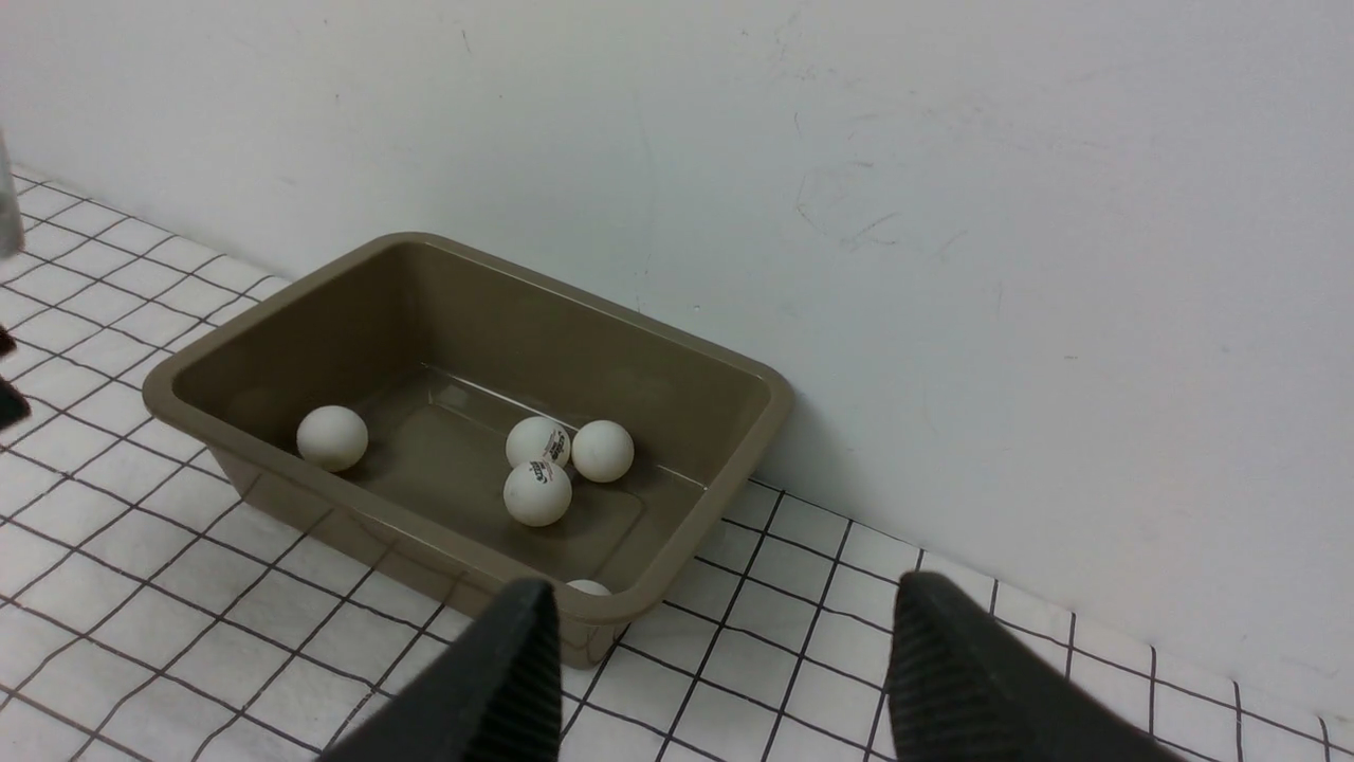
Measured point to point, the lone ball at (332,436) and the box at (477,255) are 5.9 inches apart.
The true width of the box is 8.3 inches.
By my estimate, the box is 24.8 inches from the camera.
